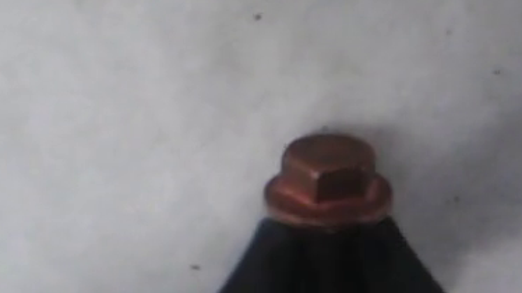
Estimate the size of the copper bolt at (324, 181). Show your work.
Real size ~ 2.0 cm
Edges: (270, 181), (387, 181)
Apparent size = 387 - 270 = 117 px
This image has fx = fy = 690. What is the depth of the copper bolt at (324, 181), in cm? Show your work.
Distance = focal length * real size / apparent size = 690 * 2.0 / 117 = 11.8 cm
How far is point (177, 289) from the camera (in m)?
0.13
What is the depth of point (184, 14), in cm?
11.9
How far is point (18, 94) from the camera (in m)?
0.12
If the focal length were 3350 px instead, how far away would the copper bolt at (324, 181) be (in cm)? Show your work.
Distance = focal length * real size / apparent size = 3350 * 2.0 / 117 = 57.3 cm
